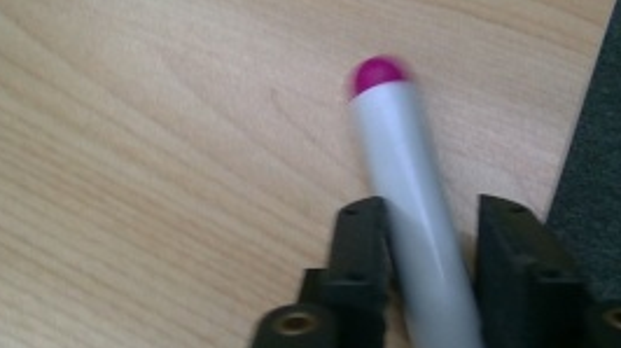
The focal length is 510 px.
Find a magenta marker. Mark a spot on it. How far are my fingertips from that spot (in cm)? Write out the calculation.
Where the fingertips would meet: pixel (426, 232), depth ≈ 11.2 cm
Magenta marker: pixel (440, 311), depth ≈ 8.6 cm
Ahead = object depth - fingertip depth = 8.6 - 11.2 = -2.6 cm
Right of the fingertips ≈ 0.0 cm
Down from the fingertips ≈ 1.2 cm
Straight-line distance = sqrt(ahead^2 + right^2 + down^2) = sqrt((-2.6)^2 + 0.0^2 + 1.2^2) = 2.9 cm
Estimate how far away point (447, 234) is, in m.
0.092
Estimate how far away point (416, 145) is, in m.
0.096
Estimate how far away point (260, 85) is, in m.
0.128
